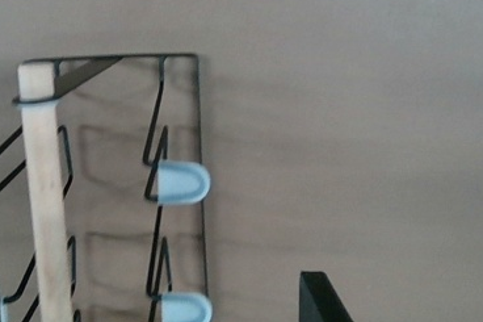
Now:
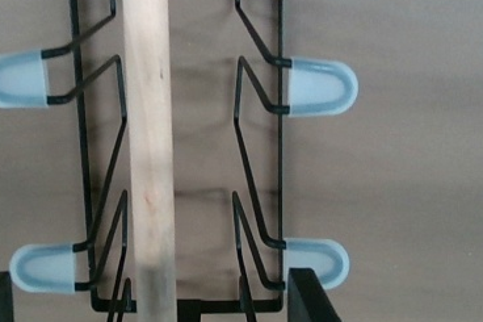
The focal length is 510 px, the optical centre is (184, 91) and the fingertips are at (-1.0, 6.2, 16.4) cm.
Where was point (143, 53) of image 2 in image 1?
[38, 170]
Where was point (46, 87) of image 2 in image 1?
out of view
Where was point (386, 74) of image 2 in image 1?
[288, 138]
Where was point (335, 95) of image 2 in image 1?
[192, 188]
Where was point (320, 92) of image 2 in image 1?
[181, 186]
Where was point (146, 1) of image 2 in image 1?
[38, 136]
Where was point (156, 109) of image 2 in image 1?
[49, 209]
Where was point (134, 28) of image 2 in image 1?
[31, 153]
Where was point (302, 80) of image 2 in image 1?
[166, 177]
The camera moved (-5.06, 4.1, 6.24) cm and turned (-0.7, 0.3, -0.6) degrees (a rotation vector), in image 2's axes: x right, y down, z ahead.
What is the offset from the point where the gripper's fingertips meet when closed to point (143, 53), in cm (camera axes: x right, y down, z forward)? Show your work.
Same point in image 1: (38, 170)
Lens distortion: small
With the camera's turn undone = (38, 170) rotated by (0.7, -0.3, 0.6) degrees = (35, 162)
Parallax in y = 162 - 53 = 109 px
Pixels from centre = 162 - 91 = 71 px
Depth = (focal length * move down - pixels from centre * move ahead) / parallax = (510 * 4.1 - 71 * 6.24) / 109 = (2091 - 443.04) / 109 = 1647.96 / 109 = 15.1 cm
Right of the camera = (x - centre x) * depth / focal length = (143 - 184) * 15.1 / 510 = -1.2 cm
Down from the camera = (y - centre y) * depth / focal length = (53 - 91) * 15.1 / 510 = -1.1 cm
Offset = (right, down, depth) - fingertips = (-1.2, -1.1, 15.1) - (-1.0, 6.2, 16.4) = (-0.2, -7.3, -1.3) cm
Between the fingers? no
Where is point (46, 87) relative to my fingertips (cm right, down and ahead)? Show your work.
Same point in image 1: out of view, so can't triangulate
Depth by eye: about 18.0 cm
Right of the camera = (x - centre x) * depth / focal length = (46 - 184) * 18.0 / 510 = -4.9 cm
Down from the camera = (y - centre y) * depth / focal length = (87 - 91) * 18.0 / 510 = -0.1 cm
Offset = (right, down, depth) - fingertips = (-4.9, -0.1, 18.0) - (-1.0, 6.2, 16.4) = (-3.9, -6.3, 1.6) cm
Between the fingers? no
